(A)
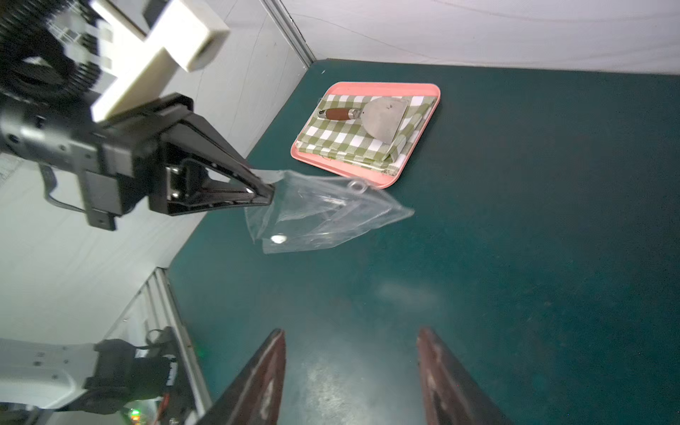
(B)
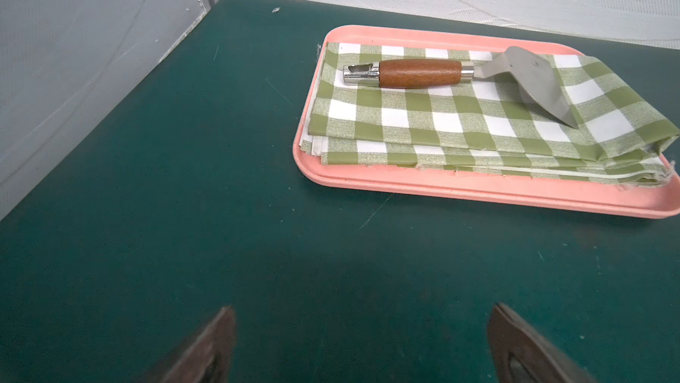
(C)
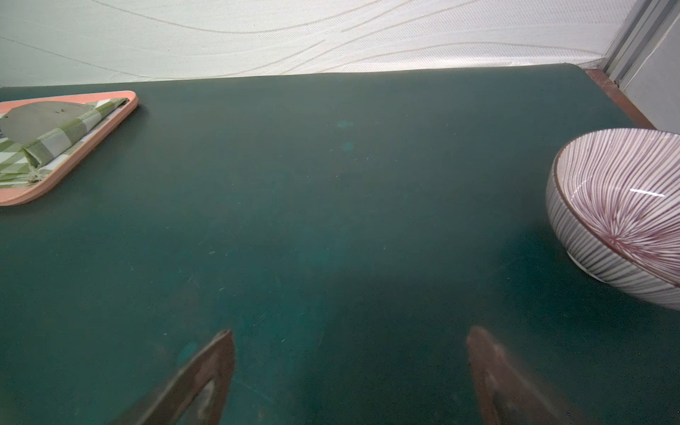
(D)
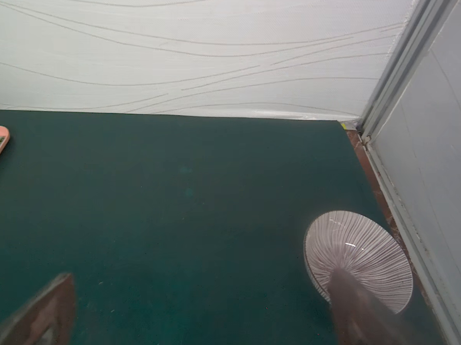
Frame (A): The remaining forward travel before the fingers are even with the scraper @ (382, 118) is 43.5 cm.
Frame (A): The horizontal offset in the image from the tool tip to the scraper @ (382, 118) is 7.1 cm right.
